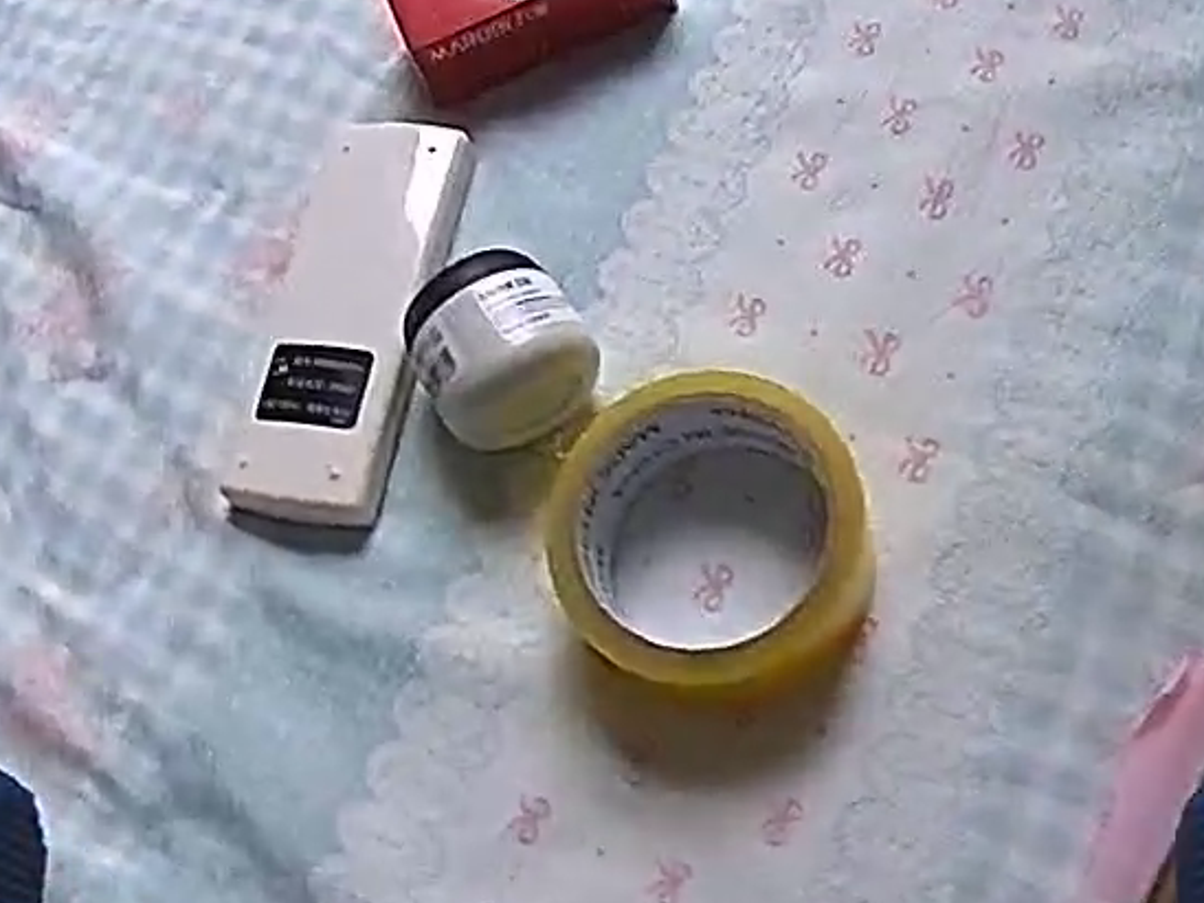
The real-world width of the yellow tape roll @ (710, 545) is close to 97 millimeters.
